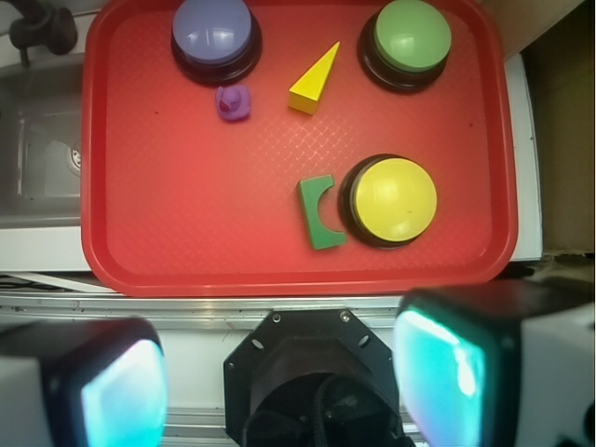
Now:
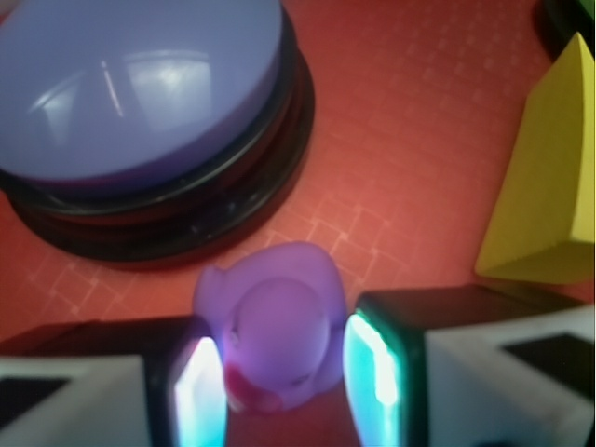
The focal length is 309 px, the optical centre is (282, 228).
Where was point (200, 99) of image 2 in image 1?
[224, 43]
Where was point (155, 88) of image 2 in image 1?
[216, 38]
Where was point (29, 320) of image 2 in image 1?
[170, 87]
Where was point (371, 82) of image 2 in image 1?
[281, 41]
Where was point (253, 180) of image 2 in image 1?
[234, 63]
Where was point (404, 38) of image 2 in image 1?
[300, 27]
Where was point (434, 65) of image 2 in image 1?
[305, 39]
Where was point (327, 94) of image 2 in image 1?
[266, 42]
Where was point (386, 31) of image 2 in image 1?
[295, 22]
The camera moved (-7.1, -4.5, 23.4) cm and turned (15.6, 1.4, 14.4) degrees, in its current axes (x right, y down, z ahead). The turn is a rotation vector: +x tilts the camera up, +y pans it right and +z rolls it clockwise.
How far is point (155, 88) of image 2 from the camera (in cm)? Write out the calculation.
In image 1: (216, 38)
Lens distortion: too large to triangulate
Depth by eye ≈ 5.1 cm
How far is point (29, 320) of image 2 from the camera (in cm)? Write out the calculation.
In image 1: (170, 87)
Lens distortion: too large to triangulate
Depth by eye ≈ 7.1 cm
